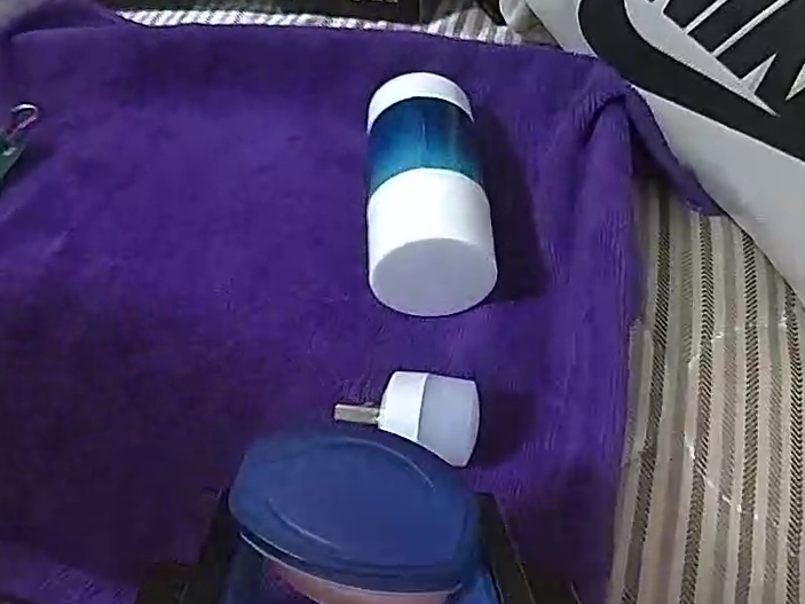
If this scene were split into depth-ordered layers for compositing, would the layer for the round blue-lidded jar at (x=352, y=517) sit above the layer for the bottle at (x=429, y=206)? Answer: Yes.
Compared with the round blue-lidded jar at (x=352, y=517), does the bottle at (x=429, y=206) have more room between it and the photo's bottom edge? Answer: Yes.
